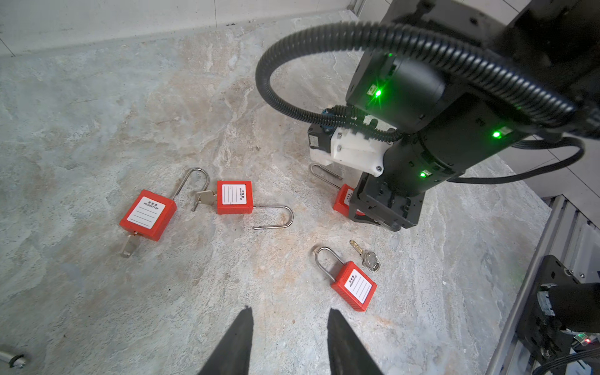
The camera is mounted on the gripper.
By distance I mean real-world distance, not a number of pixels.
The segment joining pixel [379, 357] and pixel [269, 114] has a length of 14.8 inches.
The z-distance from the camera to pixel [470, 302] is 12.9 inches.
Comparing how far pixel [379, 357] and pixel [412, 292] are from the camera, the nearer is pixel [379, 357].
The range from the camera to pixel [269, 114] is 14.8 inches.
Looking through the camera, pixel [471, 323] is about 12.3 inches away.
Pixel [191, 342] lies at roughly 8.6 inches from the camera.
